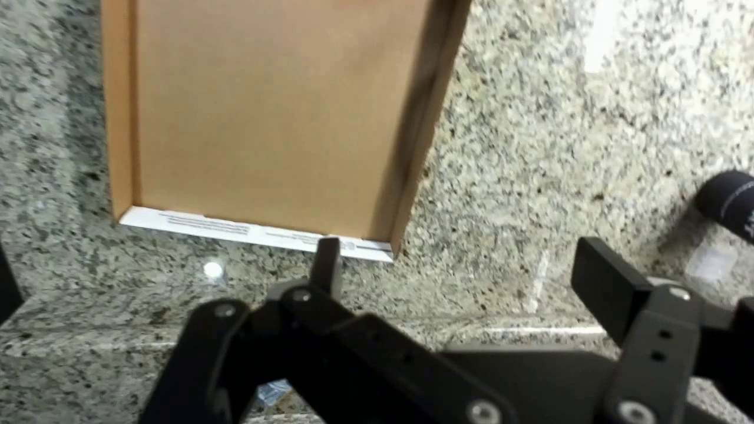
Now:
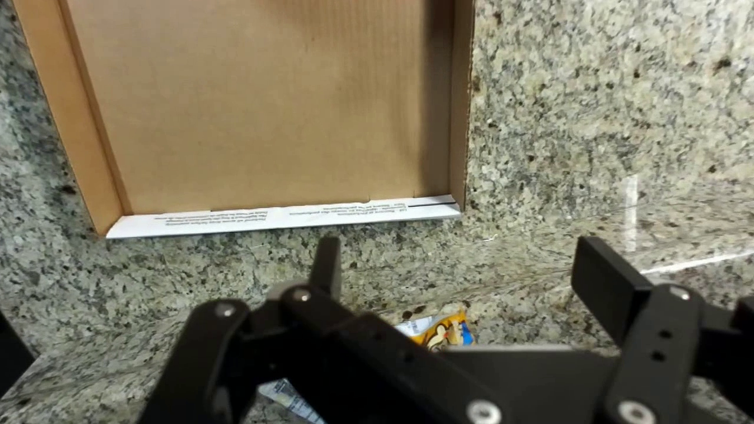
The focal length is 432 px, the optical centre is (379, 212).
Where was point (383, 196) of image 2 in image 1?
[340, 233]
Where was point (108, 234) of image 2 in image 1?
[121, 220]
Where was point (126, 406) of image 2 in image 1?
[110, 354]
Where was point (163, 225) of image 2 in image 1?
[165, 221]
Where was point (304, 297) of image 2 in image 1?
on the gripper
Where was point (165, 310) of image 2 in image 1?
[145, 281]
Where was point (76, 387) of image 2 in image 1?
[71, 332]
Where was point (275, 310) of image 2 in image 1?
on the gripper
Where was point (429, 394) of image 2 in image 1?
on the gripper
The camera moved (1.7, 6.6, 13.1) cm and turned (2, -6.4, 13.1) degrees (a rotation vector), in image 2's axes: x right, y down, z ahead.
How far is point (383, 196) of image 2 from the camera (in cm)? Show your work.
In image 1: (340, 233)
Lens distortion: small
Corrected for the turn = (340, 233) rotated by (-2, 6.4, -13.1) degrees = (395, 251)
Shift in y = 251 - 196 = 55 px
Pixels from centre = 251 - 212 = 39 px
Depth = (focal length * move down - pixels from centre * move ahead) / shift = (432 * 6.6 - 39 * 13.1) / 55 = (2851.2 - 510.9) / 55 = 2340.3 / 55 = 42.6 cm
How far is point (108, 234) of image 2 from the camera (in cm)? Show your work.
In image 1: (121, 220)
Lens distortion: small
Corrected for the turn = (121, 220) rotated by (-2, 6.4, -13.1) degrees = (191, 284)
Shift in x = 191 - 108 = 83 px
Pixels from centre = 191 - 379 = -188 px
Depth = (focal length * move right - pixels from centre * move ahead) / shift = (432 * 1.7 - (-188) * 13.1) / 83 = (734.4 - (-2462.8)) / 83 = 3197.2 / 83 = 38.5 cm
